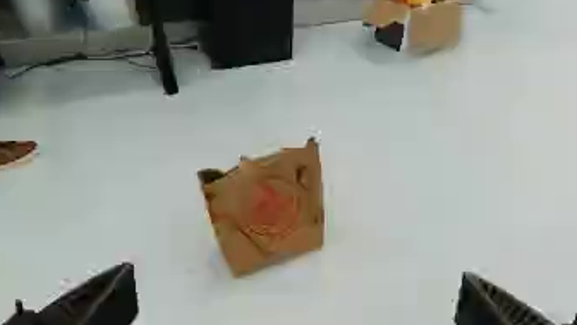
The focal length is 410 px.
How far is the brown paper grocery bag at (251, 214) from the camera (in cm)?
112.8
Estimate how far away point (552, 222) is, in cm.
131.0
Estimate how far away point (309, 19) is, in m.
2.545
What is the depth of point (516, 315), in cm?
14.3
